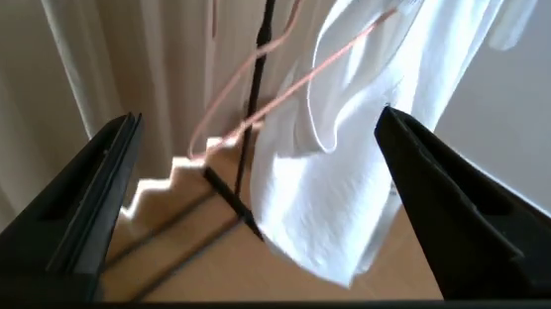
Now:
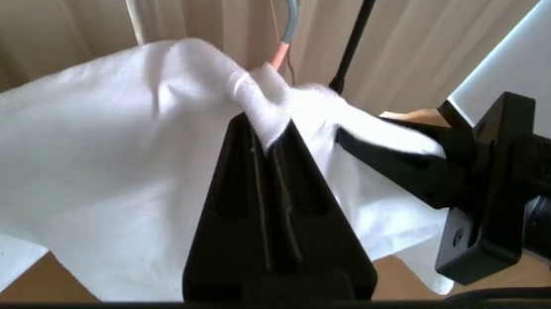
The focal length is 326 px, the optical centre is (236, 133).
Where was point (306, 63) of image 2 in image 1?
[218, 51]
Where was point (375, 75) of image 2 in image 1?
[278, 57]
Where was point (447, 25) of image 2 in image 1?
[323, 3]
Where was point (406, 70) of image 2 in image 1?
[302, 50]
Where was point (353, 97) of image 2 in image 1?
[264, 82]
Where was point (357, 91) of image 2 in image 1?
[266, 76]
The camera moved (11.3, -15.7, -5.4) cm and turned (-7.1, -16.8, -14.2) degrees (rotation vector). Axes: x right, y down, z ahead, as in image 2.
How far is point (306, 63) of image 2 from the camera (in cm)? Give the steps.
In image 1: (218, 51)
Lens distortion: small
Corrected for the turn = (218, 51) rotated by (7.1, 16.8, 14.2) degrees = (344, 13)
Disparity in y = 13 − 63 = -50 px
Pixels from centre = 13 − 133 = -120 px
Depth = (focal length × move down − pixels from centre × move ahead) ÷ disparity = (326 × (-15.7) − (-120) × (-5.4)) ÷ (-50) = (-5118.2 − 648) ÷ (-50) = -5766.2 ÷ (-50) = 115.3 cm
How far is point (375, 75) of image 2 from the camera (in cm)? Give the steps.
In image 1: (278, 57)
Lens distortion: small
Corrected for the turn = (278, 57) rotated by (7.1, 16.8, 14.2) degrees = (411, 31)
Disparity in y = 31 − 75 = -44 px
Pixels from centre = 31 − 133 = -102 px
Depth = (focal length × move down − pixels from centre × move ahead) ÷ disparity = (326 × (-15.7) − (-102) × (-5.4)) ÷ (-44) = (-5118.2 − 550.8) ÷ (-44) = -5669 ÷ (-44) = 128.8 cm
